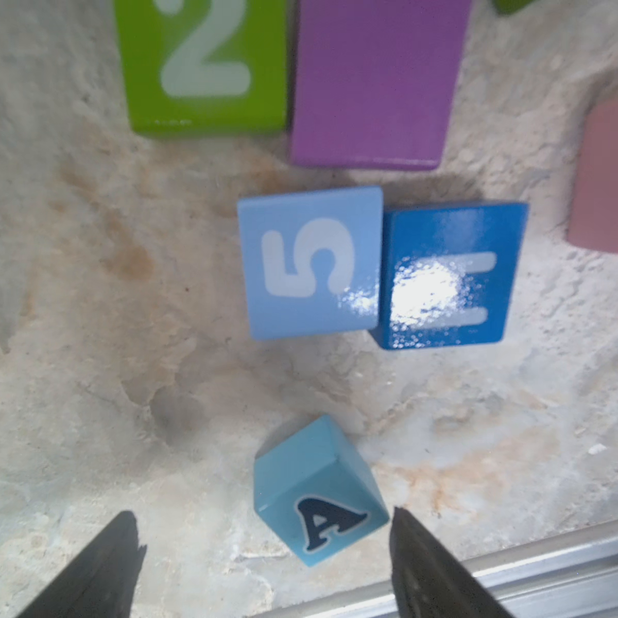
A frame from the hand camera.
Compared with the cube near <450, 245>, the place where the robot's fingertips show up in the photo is lower.
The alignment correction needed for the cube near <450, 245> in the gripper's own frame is 3.8 cm to the right and 6.9 cm up.
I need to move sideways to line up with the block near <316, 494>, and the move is 1.3 cm to the right.
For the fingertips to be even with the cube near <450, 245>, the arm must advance 0.8 cm.
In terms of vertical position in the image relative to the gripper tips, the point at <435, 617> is further down.
